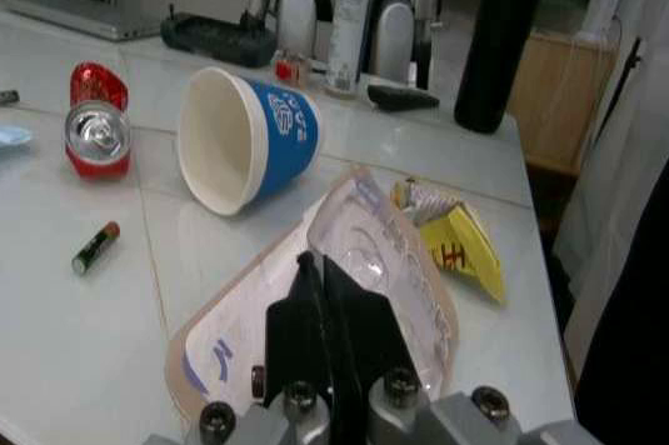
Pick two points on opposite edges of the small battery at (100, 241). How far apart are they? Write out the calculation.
True span ≈ 4.1 cm
Edges: (73, 271), (117, 223)
Span in pixels = √((117 - 73)² + (271 - 223)²) = 65 px
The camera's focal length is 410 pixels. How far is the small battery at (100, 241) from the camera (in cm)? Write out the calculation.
Depth = focal length × true span / span in pixels = 410 × 4.1 / 65 = 25.9 cm
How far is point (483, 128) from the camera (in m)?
0.60
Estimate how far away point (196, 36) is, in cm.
72.3
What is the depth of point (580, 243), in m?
1.63
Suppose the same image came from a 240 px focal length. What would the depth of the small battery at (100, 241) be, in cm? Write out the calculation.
Depth = focal length × true span / span in pixels = 240 × 4.1 / 65 = 15.1 cm
